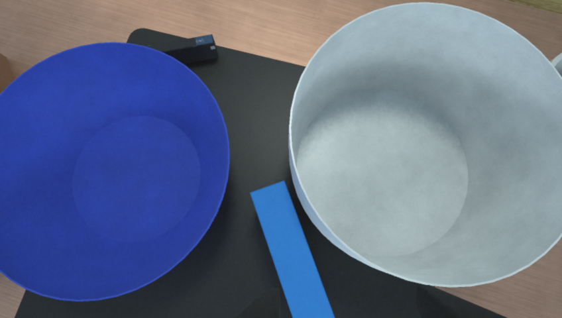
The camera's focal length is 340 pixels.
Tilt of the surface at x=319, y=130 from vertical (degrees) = 90 deg
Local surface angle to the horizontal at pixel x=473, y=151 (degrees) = 80 deg
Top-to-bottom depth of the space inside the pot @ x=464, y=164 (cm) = 13.3 centimeters
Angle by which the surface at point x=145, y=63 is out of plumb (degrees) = 22 deg
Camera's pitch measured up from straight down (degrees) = 13 deg
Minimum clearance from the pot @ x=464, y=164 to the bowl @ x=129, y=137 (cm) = 5.1 centimeters
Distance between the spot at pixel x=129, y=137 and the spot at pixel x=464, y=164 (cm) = 37.3 centimeters
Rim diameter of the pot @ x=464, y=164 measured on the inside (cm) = 20.8 centimeters
